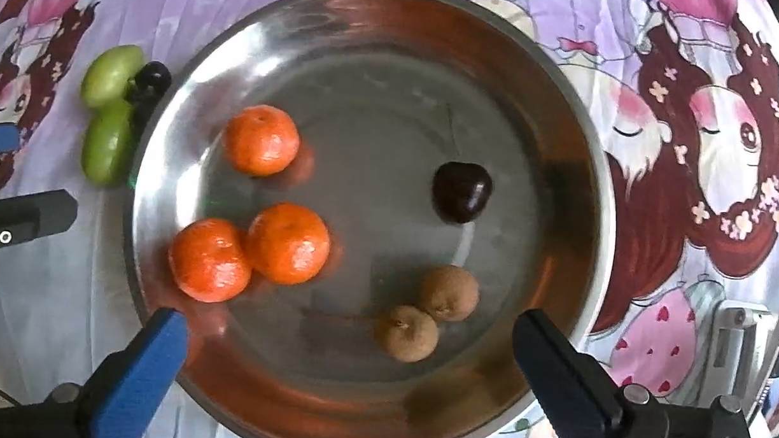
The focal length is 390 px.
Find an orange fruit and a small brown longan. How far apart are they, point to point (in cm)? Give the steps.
Orange fruit: pixel (287, 237), depth ≈ 16.6 cm
Small brown longan: pixel (408, 335), depth ≈ 15.4 cm
Difference across the image ≈ 6.5 cm
Depth difference = 16.6 - 15.4 = 1.2 cm
Distance = √(difference across the image² + depth difference²) = √(6.5² + 1.2²) = 6.6 cm
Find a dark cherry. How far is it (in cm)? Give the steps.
Location: (461, 188)
Edges: (457, 223), (465, 162)
Size in pixels = √((465 - 457)² + (223 - 162)²) = 62 px
Actual size ≈ 2.8 cm
Distance = focal length · actual size / size in pixels = 390 · 2.8 / 62 = 17.6 cm
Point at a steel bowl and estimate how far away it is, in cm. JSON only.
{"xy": [394, 81], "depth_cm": 20.5}
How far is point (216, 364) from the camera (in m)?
0.17
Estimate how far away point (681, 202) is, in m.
0.16
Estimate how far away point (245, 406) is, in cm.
15.7
